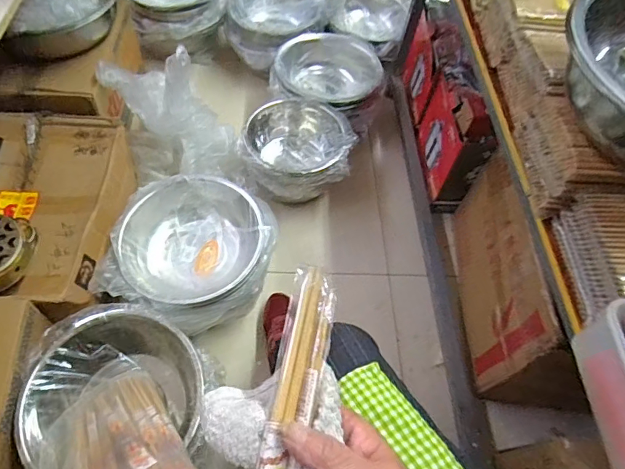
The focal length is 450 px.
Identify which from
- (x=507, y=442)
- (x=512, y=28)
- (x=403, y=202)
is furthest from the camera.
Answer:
(x=403, y=202)

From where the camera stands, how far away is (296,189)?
107.1 cm

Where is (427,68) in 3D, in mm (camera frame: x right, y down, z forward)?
(304, -445, 1247)

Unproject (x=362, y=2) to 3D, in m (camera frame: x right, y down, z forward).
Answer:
(0.170, -0.807, 1.593)

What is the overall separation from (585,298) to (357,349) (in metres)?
0.276

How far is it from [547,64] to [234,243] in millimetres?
645

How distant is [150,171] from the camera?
3.784ft

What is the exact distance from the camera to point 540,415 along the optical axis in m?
0.859

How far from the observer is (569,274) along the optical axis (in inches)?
23.13

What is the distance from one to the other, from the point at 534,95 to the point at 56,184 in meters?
0.953

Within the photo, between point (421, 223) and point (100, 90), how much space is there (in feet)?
2.770

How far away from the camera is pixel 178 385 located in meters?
0.797

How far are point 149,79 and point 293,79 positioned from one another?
0.424m

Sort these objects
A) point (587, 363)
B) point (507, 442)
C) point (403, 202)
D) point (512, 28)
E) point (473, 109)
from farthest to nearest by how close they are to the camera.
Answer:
point (403, 202)
point (473, 109)
point (507, 442)
point (512, 28)
point (587, 363)

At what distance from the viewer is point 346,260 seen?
1144 millimetres

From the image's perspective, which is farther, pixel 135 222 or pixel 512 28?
pixel 135 222

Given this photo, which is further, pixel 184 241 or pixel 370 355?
pixel 184 241

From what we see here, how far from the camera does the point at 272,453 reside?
0.906 feet

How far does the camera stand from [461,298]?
3.519 feet

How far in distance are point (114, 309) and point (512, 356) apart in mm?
694

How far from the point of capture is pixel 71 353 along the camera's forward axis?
73.8 cm

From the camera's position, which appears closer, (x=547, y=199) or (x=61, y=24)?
(x=547, y=199)

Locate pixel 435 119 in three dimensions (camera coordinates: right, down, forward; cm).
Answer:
(30.5, -29.0, 117.4)
